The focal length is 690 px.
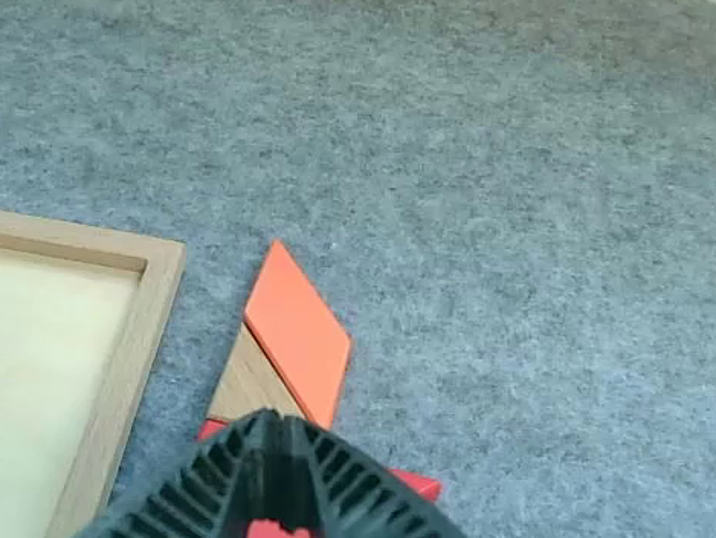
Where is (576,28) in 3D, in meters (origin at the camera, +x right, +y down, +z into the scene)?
(0.112, -0.123, 0.366)

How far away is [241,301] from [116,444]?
6.3 centimetres

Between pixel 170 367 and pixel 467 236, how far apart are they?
0.120 metres

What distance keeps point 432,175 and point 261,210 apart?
0.072 meters

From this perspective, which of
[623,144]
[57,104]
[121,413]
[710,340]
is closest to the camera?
[121,413]

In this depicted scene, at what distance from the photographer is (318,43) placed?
32.4 centimetres

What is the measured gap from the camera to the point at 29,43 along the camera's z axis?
0.291m

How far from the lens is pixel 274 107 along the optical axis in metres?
0.290

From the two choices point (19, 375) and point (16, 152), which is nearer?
point (19, 375)

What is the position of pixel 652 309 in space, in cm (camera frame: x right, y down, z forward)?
(10.4, 1.5, 25.0)

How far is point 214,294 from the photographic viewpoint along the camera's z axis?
0.225m

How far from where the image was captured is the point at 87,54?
293mm

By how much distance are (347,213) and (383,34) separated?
0.401ft

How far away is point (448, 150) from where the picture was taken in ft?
0.950

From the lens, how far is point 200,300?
22.2 cm

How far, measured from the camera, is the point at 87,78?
283mm

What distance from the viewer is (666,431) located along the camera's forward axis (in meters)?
0.218

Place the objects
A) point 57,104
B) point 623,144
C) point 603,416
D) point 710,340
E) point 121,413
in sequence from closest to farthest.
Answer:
point 121,413 < point 603,416 < point 710,340 < point 57,104 < point 623,144

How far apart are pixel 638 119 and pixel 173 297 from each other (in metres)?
0.226

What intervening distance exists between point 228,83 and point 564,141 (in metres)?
0.146

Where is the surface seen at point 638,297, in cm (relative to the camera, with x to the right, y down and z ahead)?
(10.1, 1.0, 25.3)

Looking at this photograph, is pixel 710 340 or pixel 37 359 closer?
pixel 37 359
